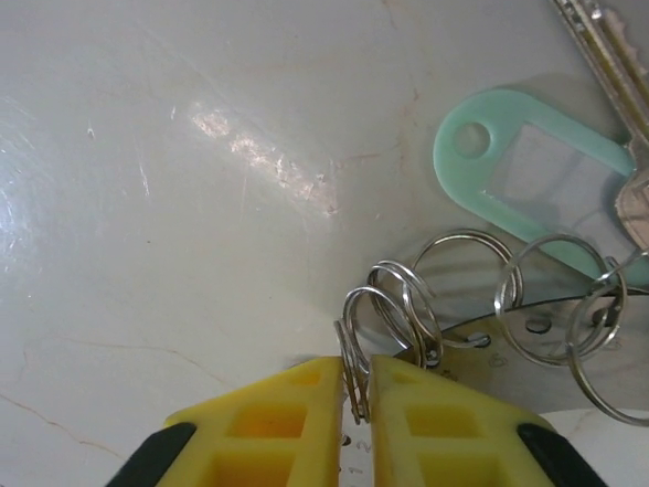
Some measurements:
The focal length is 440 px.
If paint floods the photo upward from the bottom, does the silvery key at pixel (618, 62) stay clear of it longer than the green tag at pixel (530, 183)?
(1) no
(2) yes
2
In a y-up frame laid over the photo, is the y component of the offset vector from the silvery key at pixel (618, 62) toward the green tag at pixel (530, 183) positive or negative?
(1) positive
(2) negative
2
